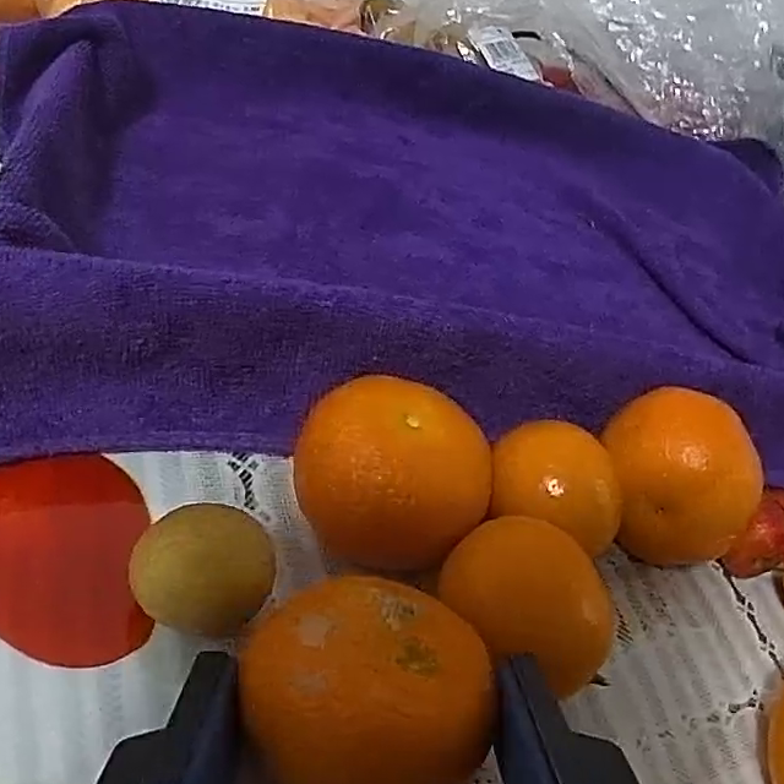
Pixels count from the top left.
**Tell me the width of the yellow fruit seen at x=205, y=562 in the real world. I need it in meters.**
0.025

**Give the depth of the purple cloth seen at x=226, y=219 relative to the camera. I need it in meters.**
0.218

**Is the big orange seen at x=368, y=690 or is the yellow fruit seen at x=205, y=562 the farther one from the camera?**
yellow fruit

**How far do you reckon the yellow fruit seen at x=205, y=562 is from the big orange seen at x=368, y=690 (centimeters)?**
3.9

